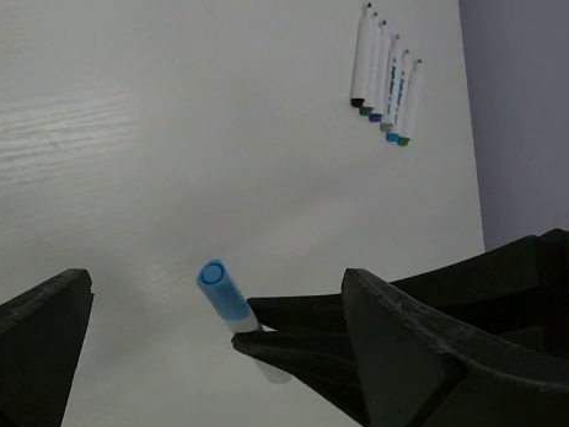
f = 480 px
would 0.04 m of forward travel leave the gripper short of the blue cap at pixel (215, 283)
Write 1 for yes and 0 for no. 0
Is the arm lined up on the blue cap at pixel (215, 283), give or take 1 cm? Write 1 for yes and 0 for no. 0
